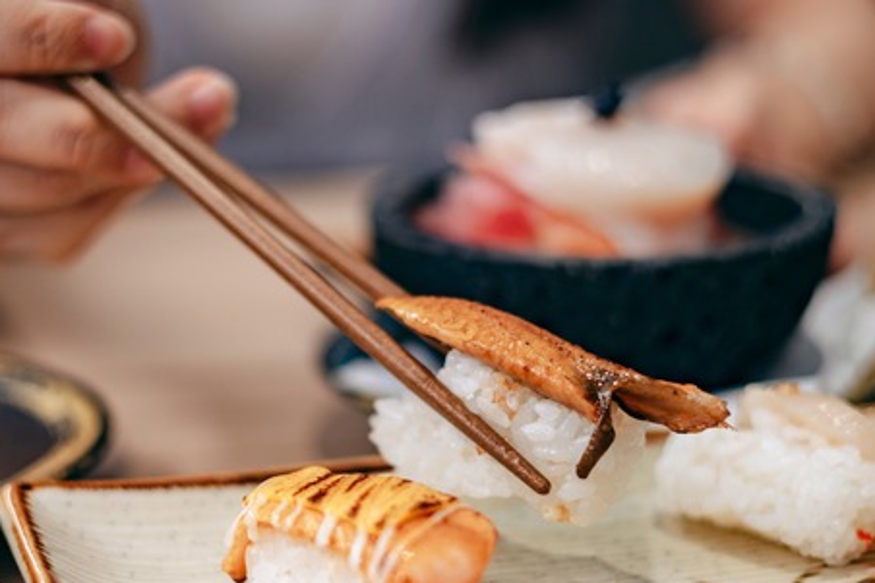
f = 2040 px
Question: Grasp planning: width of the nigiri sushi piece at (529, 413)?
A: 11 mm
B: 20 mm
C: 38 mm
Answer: C

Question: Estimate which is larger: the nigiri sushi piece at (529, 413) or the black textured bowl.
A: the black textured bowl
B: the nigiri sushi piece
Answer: A

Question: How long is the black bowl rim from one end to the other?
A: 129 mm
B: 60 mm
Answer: A

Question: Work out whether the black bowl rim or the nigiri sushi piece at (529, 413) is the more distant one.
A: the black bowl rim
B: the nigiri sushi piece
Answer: A

